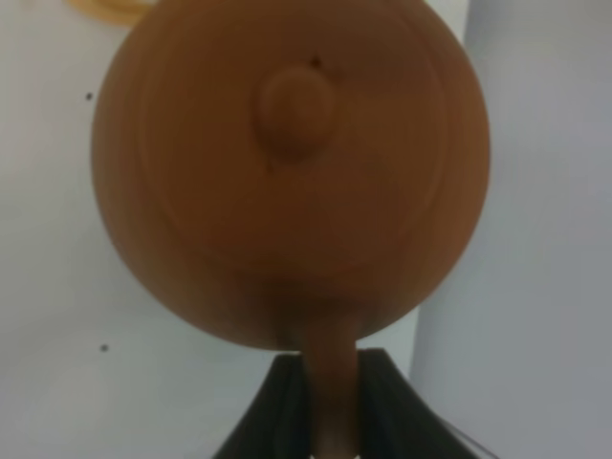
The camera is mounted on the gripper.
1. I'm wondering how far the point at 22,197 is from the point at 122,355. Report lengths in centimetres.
roughly 7.8 cm
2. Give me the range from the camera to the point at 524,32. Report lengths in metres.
I'd estimate 0.340 m.
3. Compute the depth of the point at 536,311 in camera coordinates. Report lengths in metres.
It's 0.352 m away.
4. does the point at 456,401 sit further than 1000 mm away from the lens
Nope
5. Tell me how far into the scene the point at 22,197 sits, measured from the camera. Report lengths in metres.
About 0.187 m.
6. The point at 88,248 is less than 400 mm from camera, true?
Yep
